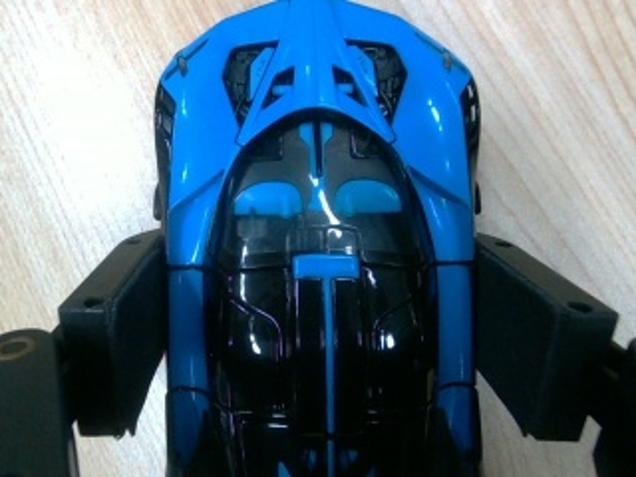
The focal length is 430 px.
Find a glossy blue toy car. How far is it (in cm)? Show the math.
Pixel: (317, 120)
Opposite edges: (168, 239), (474, 237)
Size in pixels = √((474 - 168)² + (239 - 237)²) = 306 px
Physical size ≈ 5.4 cm
Distance = focal length × physical size / size in pixels = 430 × 5.4 / 306 = 7.6 cm
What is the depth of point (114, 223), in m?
0.113
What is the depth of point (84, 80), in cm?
11.5
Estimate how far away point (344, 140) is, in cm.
7.7
